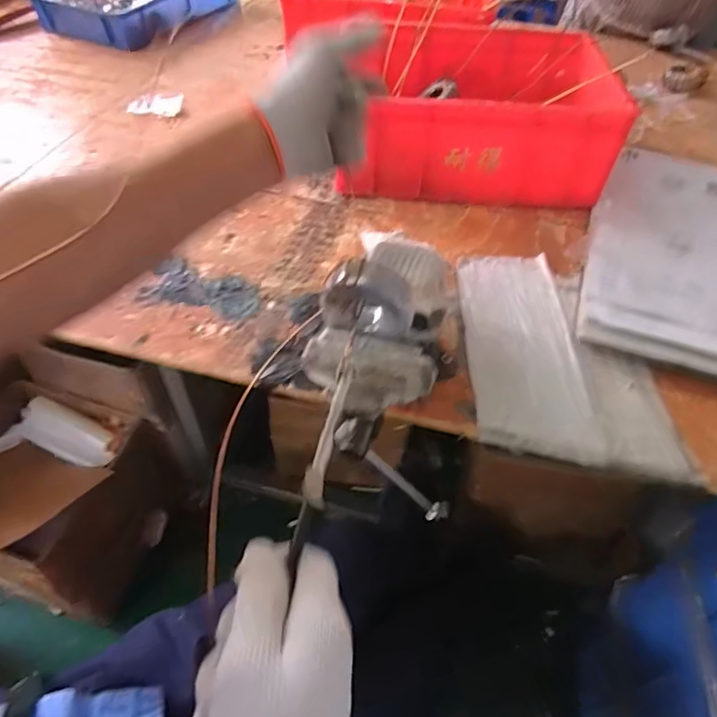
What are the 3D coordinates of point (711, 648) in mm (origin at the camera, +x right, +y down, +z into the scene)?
(427, 350, 646)

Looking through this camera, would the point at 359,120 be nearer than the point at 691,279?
Yes

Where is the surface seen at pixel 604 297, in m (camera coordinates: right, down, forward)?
(0.283, -0.070, 0.615)

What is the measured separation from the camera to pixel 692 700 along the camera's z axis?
0.695 m

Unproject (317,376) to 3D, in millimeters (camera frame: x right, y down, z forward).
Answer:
(-35, 15, 449)

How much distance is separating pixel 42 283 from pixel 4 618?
1.037m

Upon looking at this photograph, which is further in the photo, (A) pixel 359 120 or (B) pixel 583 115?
(B) pixel 583 115

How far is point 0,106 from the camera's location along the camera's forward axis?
95.9 cm

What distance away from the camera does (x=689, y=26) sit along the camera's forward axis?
1175 mm

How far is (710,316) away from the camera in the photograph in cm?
60.0

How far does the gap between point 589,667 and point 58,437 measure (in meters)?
1.072

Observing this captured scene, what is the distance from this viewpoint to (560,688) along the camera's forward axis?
95.7 cm

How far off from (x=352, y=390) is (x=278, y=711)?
237 millimetres

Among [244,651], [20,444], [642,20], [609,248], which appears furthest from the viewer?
[642,20]

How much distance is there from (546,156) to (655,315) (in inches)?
10.68

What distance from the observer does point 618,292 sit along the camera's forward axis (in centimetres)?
62.0

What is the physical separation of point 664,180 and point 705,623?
0.624 meters

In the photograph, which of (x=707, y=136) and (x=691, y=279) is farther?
(x=707, y=136)

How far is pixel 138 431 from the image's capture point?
3.297ft

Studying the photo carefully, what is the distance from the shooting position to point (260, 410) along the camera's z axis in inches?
46.07

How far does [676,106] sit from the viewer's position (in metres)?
1.002

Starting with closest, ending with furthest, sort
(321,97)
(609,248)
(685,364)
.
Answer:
(321,97)
(685,364)
(609,248)

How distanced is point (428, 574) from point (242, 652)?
2.798 ft
